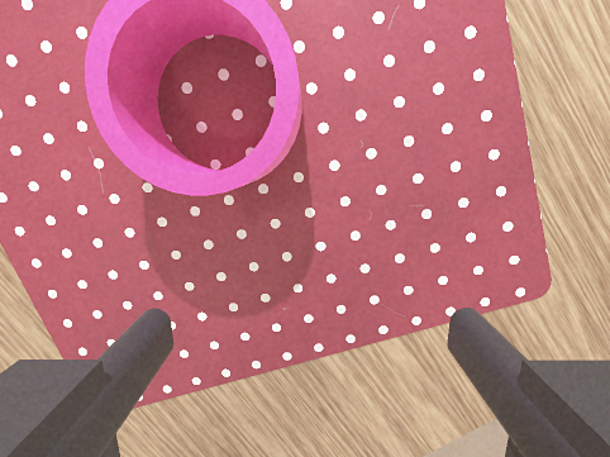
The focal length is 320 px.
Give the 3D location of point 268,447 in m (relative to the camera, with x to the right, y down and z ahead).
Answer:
(-0.028, 0.167, 0.242)

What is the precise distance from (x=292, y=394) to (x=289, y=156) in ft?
0.555

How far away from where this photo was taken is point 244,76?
186 millimetres

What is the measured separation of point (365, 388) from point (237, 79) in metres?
0.223

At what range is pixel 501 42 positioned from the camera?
7.08 inches

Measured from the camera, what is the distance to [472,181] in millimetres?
196

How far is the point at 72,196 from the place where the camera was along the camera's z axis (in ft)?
0.665

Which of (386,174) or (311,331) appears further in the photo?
(311,331)

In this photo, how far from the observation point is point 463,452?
447mm

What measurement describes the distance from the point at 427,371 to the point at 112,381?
0.206 m

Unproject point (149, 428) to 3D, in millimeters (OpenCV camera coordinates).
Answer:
(-118, 152, 240)

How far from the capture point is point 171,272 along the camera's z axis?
212mm

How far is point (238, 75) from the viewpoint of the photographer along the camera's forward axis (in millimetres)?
186

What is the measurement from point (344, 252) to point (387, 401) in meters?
0.118

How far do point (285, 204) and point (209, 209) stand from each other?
0.160ft

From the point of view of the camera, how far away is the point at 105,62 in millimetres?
141

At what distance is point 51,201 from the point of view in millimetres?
204

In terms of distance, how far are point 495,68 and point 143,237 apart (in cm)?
23.6

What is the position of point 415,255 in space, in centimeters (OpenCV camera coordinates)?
(7.2, 1.7, 20.7)
